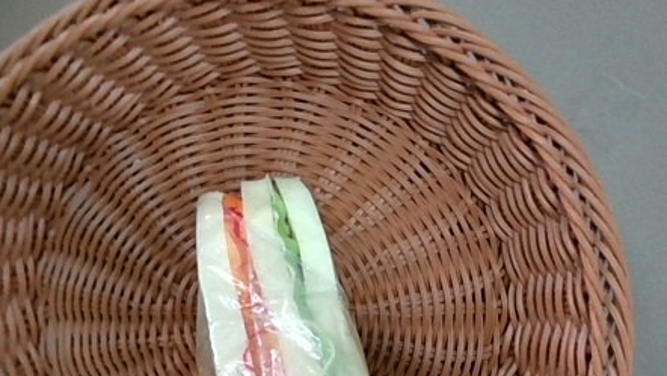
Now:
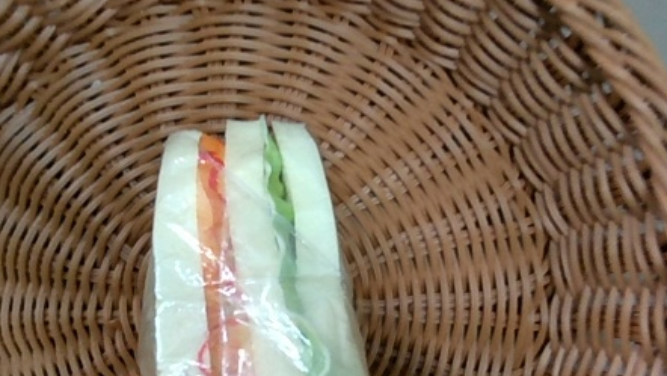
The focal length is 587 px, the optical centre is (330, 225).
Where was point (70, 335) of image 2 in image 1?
[138, 358]
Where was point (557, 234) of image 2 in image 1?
[505, 237]
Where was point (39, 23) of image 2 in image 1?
[90, 122]
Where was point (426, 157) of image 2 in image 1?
[396, 189]
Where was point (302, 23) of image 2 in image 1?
[289, 97]
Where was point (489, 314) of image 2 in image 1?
[460, 305]
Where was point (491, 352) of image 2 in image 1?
[465, 334]
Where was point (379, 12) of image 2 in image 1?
[347, 82]
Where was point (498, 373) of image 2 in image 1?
[473, 350]
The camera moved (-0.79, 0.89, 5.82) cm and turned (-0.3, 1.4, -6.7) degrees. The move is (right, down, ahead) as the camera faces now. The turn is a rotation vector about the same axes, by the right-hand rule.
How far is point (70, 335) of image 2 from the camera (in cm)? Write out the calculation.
Same point in image 1: (138, 358)
Lens distortion: small
Without the rotation = (138, 358) rotated by (0.3, -1.4, 6.7) degrees = (108, 332)
Shift in x = 108 - 70 = 38 px
Pixels from centre = 108 - 330 = -222 px
Depth = (focal length * move right - pixels from centre * move ahead) / shift = (587 * (-0.79) - (-222) * 5.82) / 38 = (-463.73 - (-1292.04)) / 38 = 828.31 / 38 = 21.8 cm
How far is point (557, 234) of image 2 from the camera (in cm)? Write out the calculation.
Same point in image 1: (505, 237)
Lens distortion: small
Without the rotation = (505, 237) rotated by (0.3, -1.4, 6.7) degrees = (487, 253)
Shift in x = 487 - 557 = -70 px
Pixels from centre = 487 - 330 = 157 px
Depth = (focal length * move right - pixels from centre * move ahead) / shift = (587 * (-0.79) - 157 * 5.82) / (-70) = (-463.73 - 913.74) / (-70) = -1377.47 / (-70) = 19.7 cm
